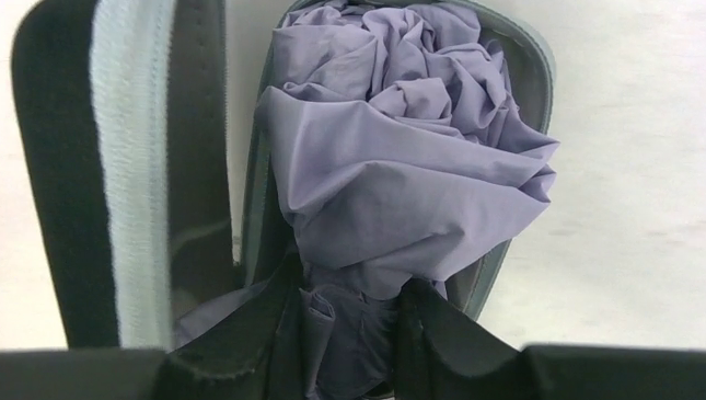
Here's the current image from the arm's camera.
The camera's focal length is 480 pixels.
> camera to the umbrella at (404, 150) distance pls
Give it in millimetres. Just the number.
107
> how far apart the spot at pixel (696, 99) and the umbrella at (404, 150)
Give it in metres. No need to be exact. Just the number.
0.11
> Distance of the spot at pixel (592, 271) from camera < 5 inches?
No.
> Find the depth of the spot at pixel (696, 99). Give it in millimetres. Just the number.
153
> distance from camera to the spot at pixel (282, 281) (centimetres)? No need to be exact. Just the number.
11
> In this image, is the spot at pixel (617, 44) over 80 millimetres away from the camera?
Yes.
